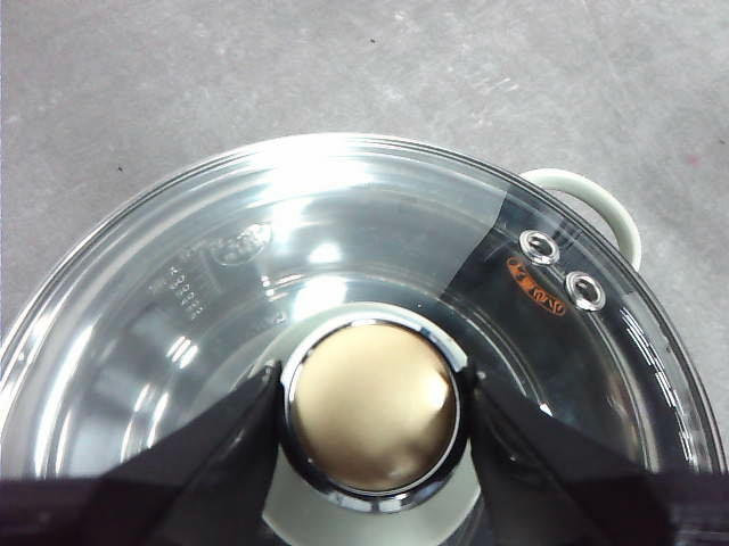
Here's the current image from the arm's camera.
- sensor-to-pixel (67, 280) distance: 184 mm.
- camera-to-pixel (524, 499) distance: 105 mm.
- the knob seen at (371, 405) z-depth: 122 mm.
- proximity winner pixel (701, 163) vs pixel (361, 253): Pixel (361, 253).
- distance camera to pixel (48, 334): 182 mm.
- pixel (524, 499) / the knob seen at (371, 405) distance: 38 mm.
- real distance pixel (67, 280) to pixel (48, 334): 20 mm.
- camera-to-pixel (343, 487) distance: 118 mm.
